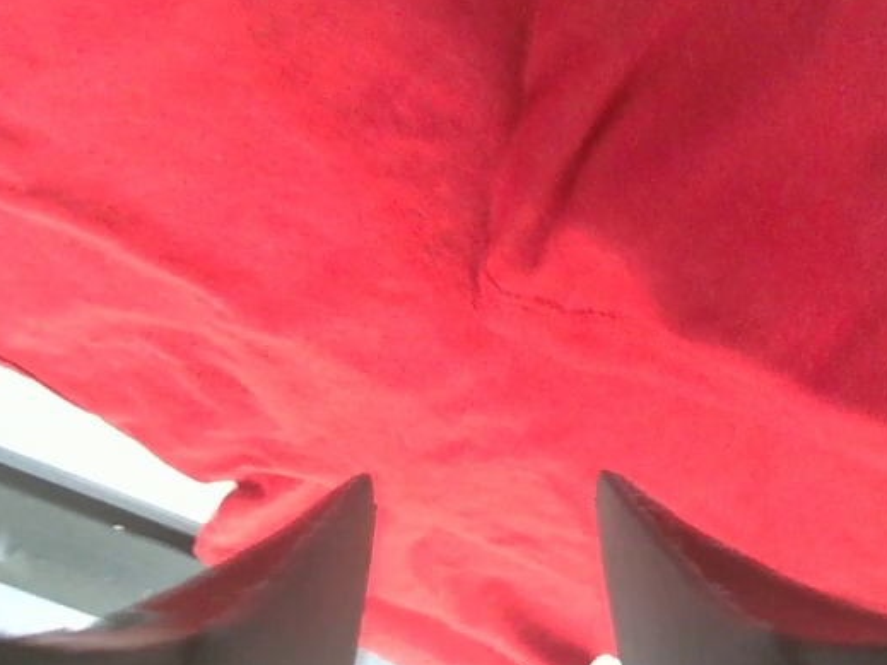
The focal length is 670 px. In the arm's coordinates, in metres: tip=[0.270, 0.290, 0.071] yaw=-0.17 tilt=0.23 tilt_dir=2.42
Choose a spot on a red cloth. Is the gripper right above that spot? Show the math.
Red cloth: pixel (453, 212)
Where the gripper would land: (523, 340)
Offset right in the image ~ -0.019 m
Offset up in the image ~ 0.037 m
Image right, in the arm's axes = (cos(yaw), sin(yaw)) = (cos(-0.17), sin(-0.17)) = (0.986, -0.169)
Image up, in the arm's axes = (-sin(yaw), cos(yaw)) = (0.169, 0.986)
Move = offset right * image right + offset up * image up = -0.019 * (0.986, -0.169) + 0.037 * (0.169, 0.986) = (-0.012, 0.040) m
Target = tip + move = (0.270, 0.290) + (-0.012, 0.040) = (0.258, 0.330) m
Length of the move = sqrt((-0.012)**2 + 0.040**2) = 0.042 m
Lined up (within 0.02 m)? 0.042 >= 0.02, so no
